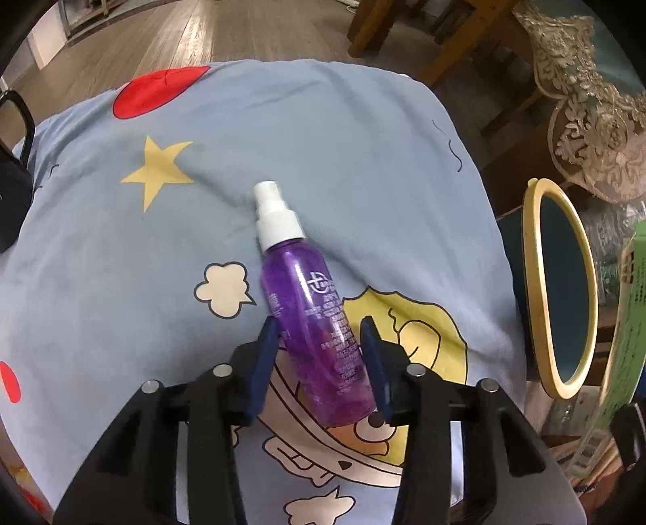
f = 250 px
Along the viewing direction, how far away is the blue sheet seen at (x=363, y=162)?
15.8 centimeters

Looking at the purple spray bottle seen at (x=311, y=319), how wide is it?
3.2 centimeters

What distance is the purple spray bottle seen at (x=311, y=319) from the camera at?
10.5 centimeters

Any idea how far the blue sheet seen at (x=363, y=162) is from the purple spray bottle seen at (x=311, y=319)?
11.2 centimeters

